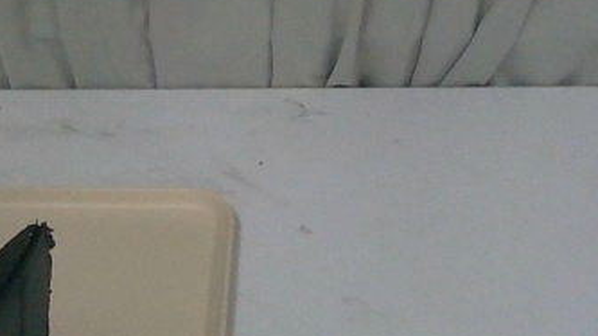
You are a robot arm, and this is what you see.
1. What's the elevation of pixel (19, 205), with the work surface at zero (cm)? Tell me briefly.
It's 0.0 centimeters up.
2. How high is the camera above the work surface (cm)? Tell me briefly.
It's 33.4 centimeters up.
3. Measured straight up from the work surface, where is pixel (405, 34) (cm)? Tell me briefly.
Its height is 5.9 centimeters.
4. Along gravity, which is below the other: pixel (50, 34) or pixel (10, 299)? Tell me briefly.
It's pixel (50, 34).
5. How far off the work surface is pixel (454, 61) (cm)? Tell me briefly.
It's 3.1 centimeters up.
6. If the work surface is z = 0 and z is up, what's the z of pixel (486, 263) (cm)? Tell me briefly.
It's 0.0 centimeters up.
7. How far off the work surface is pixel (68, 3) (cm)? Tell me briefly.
It's 9.6 centimeters up.
